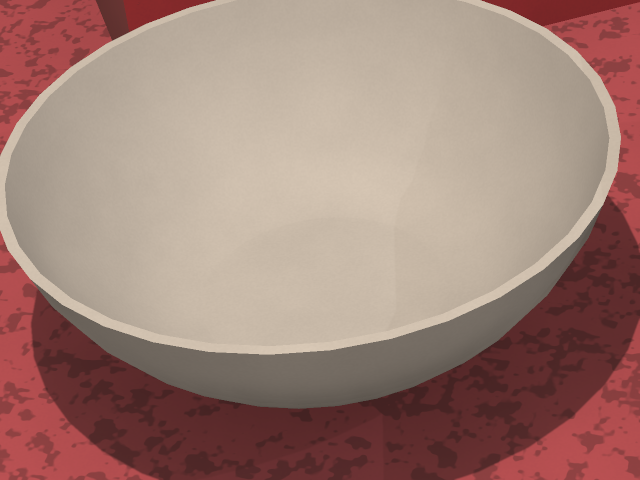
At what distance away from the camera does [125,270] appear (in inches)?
22.45

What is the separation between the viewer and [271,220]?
1.959 feet

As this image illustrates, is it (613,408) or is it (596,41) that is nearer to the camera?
(613,408)

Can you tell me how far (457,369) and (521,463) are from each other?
4.0cm

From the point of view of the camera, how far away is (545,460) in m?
0.515

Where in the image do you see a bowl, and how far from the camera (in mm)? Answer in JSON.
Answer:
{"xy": [309, 191], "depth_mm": 604}

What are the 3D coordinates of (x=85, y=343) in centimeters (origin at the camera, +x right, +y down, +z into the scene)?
(-6.5, 2.9, 56.9)

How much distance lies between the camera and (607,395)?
1.742 feet

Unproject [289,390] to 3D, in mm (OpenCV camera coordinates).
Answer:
(-7, 36, 492)

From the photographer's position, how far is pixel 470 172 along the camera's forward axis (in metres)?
0.587

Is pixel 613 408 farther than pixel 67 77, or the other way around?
pixel 67 77

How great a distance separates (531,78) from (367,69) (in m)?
0.055

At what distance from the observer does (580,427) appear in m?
0.523

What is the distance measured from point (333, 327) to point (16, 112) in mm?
162

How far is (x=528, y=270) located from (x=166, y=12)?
18.8 centimetres

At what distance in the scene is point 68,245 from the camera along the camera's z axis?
21.94 inches

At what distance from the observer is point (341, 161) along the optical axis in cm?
60.5

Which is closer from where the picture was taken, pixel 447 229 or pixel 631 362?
pixel 631 362
